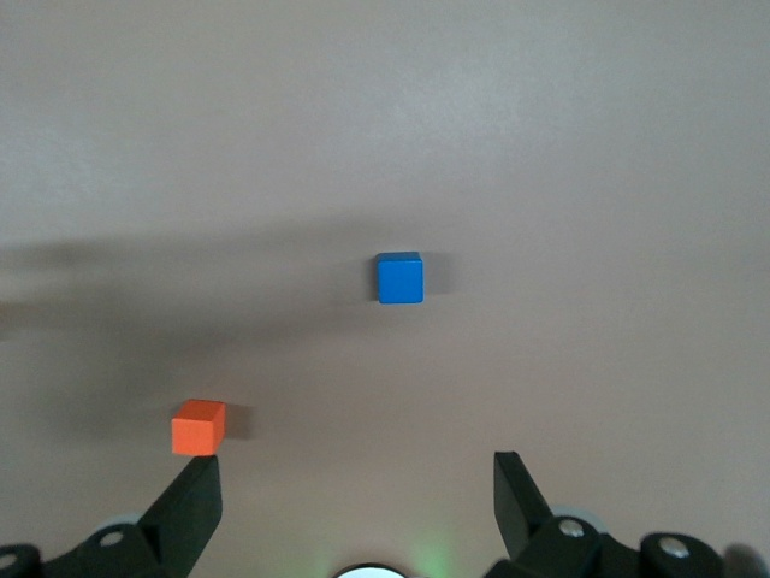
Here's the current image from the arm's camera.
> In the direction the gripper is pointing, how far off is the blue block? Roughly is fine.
354 millimeters.
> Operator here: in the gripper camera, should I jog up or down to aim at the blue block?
Up.
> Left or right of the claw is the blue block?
Right.
